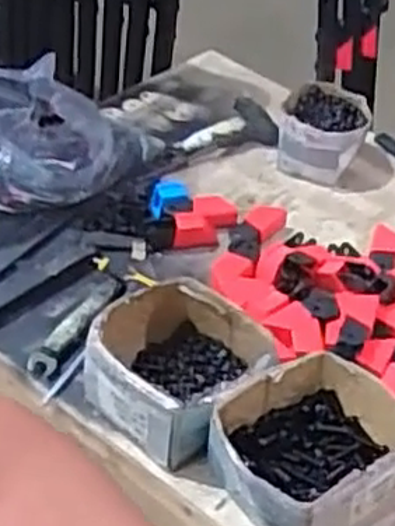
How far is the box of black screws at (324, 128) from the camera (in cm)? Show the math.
Edge pixels: (322, 82), (323, 186)
True span: about 13.7 cm
Span in the image = sqrt((323 - 322)^2 + (186 - 82)^2) = 104 px
Focal length: about 920 px
Distance from the camera = focal length * true span / span in the image = 920 * 13.7 / 104 = 121.2 cm
